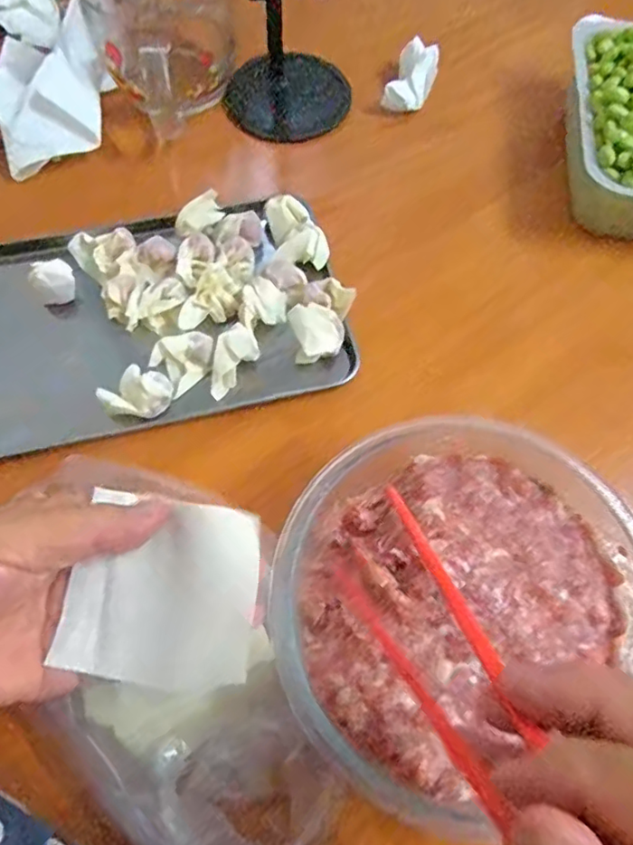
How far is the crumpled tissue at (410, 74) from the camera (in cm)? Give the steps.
Edges: (432, 44), (398, 113)
Physical size ≈ 6.0 cm
Size in the image = √((432 - 398)² + (113 - 44)²) = 77 px
Focal length ≈ 580 px
Distance from the camera = focal length × physical size / size in the image = 580 × 6.0 / 77 = 45.2 cm
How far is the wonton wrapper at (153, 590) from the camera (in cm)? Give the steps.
Edges: (63, 598), (257, 597)
Physical size ≈ 7.5 cm
Size in the image = √((257 - 63)² + (598 - 597)²) = 194 px
Distance from the camera = focal length × physical size / size in the image = 580 × 7.5 / 194 = 22.4 cm
